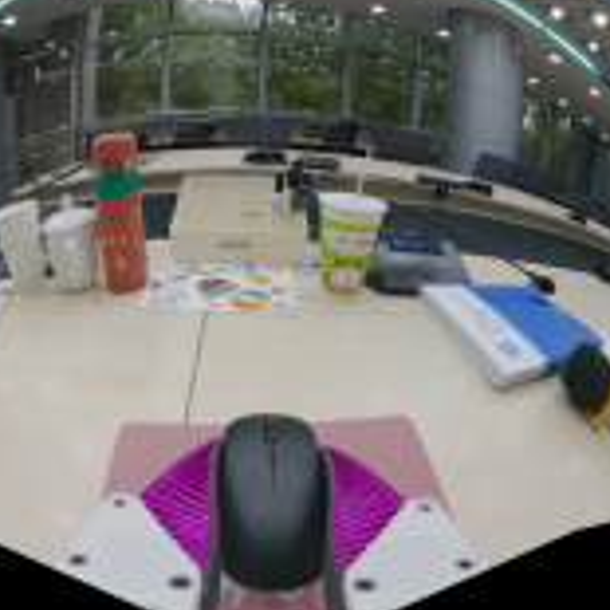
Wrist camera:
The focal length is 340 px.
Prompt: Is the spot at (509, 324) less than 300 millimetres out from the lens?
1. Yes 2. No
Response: 2.

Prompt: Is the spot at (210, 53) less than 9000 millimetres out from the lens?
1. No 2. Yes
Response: 2.

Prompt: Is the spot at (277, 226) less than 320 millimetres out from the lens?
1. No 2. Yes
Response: 1.

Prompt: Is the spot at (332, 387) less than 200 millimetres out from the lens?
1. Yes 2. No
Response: 2.

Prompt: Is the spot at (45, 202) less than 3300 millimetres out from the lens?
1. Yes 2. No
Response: 1.

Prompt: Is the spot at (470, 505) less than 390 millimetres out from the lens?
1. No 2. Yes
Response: 2.

